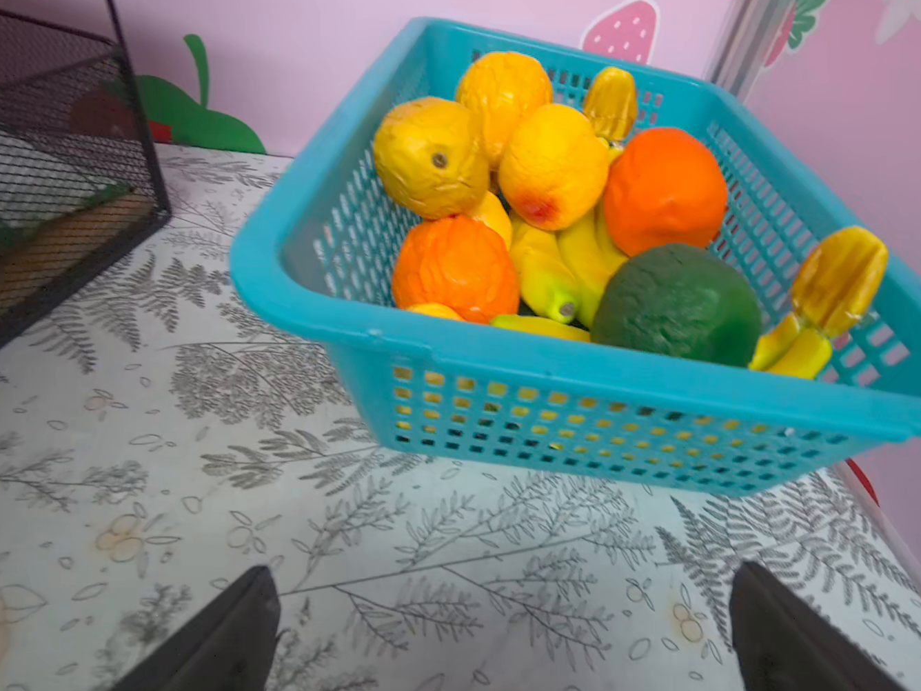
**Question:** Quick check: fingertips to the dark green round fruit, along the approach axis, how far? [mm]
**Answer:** 94 mm

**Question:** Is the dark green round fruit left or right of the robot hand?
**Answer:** Right

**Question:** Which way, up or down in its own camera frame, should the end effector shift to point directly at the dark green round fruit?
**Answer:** Up

